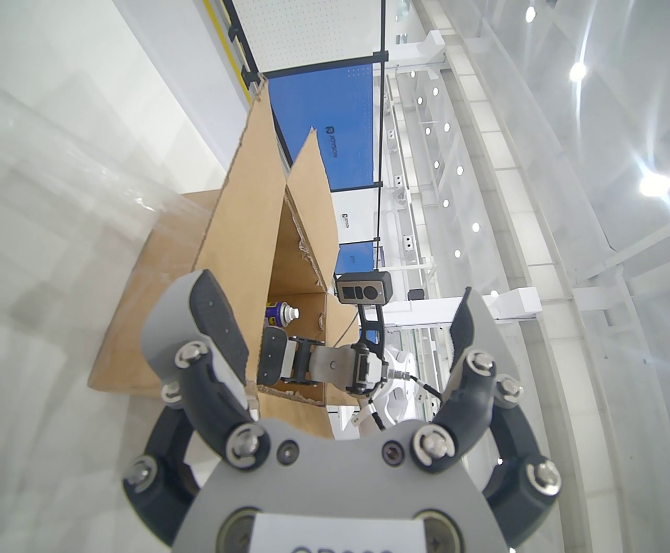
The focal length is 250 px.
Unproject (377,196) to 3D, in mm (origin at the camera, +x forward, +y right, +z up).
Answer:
(3414, 494, 1091)

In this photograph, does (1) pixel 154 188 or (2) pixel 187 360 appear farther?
(1) pixel 154 188

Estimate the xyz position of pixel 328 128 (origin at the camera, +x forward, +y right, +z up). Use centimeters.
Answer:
(250.1, -12.9, 150.5)

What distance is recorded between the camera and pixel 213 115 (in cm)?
153.0

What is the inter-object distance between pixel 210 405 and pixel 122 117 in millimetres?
349

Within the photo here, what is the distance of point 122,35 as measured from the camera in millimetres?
248

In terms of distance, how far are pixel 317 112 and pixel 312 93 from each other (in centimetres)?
18.1

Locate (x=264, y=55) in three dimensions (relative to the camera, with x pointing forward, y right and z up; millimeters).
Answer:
(1895, -621, 1757)

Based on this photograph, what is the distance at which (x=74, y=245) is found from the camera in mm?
208

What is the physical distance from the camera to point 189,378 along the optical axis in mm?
71

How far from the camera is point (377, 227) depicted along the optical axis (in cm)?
406.0

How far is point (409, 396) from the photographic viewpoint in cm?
37.3

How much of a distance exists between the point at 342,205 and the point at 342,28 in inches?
78.93

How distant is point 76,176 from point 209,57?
1.918 meters

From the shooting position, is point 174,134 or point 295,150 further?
point 295,150

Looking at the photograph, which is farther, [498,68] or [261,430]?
[498,68]

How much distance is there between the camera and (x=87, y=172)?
0.219 metres

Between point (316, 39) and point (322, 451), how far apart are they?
2532mm

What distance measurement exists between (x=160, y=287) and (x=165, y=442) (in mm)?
229

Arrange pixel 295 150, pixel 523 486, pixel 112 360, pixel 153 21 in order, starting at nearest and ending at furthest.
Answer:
pixel 523 486
pixel 112 360
pixel 153 21
pixel 295 150

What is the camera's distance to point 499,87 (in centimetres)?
555.4

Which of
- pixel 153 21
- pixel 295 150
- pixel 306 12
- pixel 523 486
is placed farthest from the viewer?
pixel 295 150

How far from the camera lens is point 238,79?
190.1 cm
